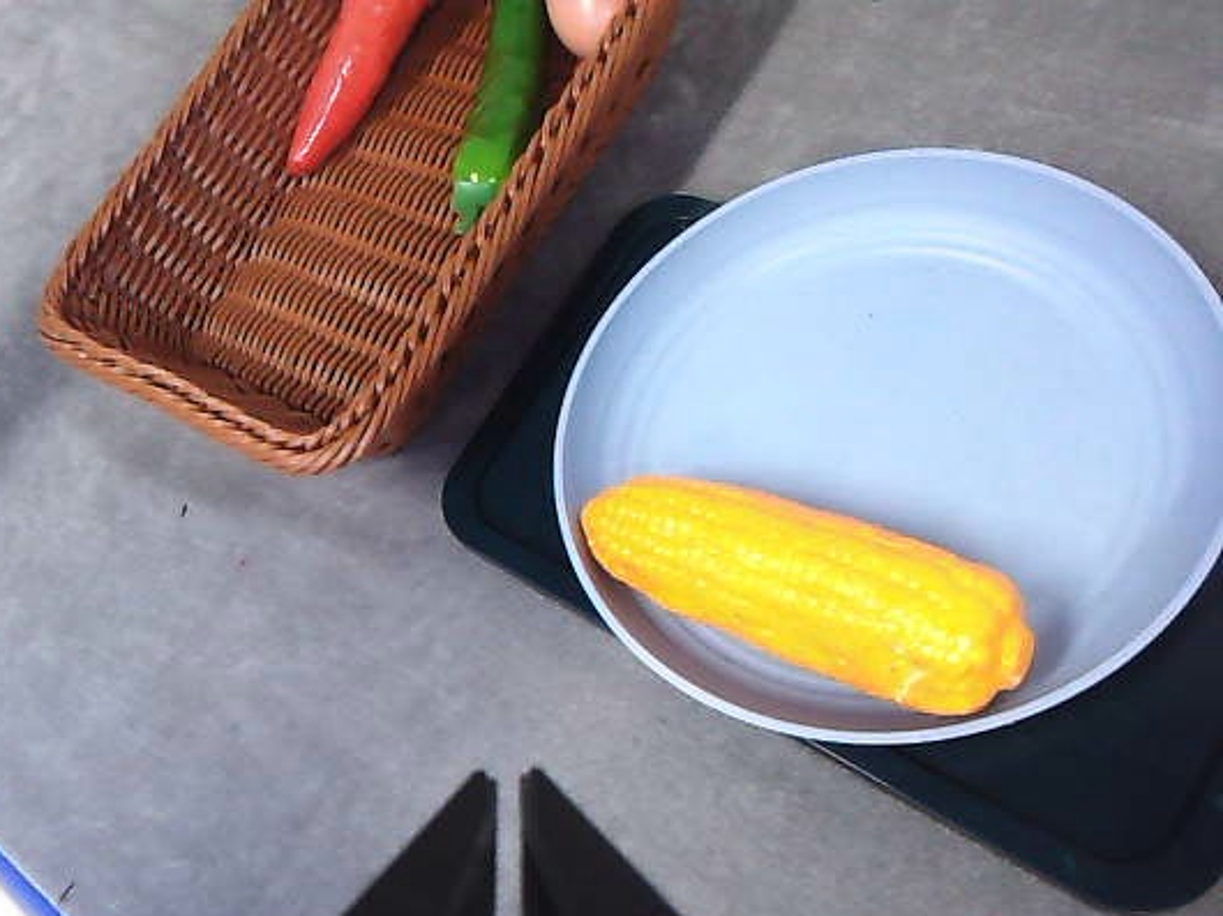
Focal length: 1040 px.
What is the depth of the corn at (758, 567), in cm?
29.7
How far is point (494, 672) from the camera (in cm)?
36.6
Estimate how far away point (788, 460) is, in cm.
35.1
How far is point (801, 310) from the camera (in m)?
0.367
